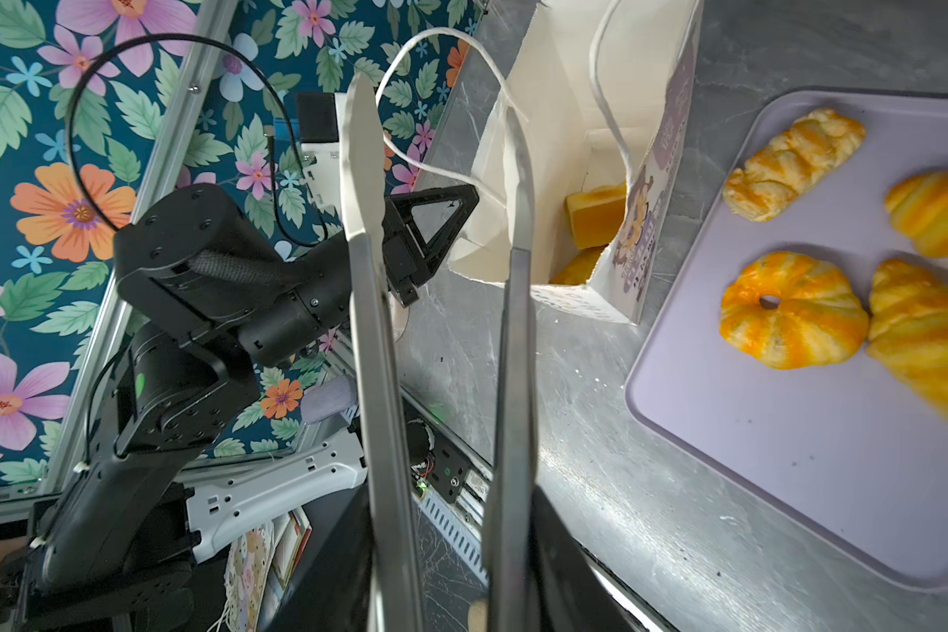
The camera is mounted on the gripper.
I'm about to grab the croissant at column 803, row 154. How wide is it in meters? Roughly is fine. Return JSON.
Answer:
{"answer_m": 0.06}
how far the croissant at column 803, row 154 from the lilac tray at column 825, row 439
Answer in meters. Roughly is fine. Return JSON.
Answer:
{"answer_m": 0.26}
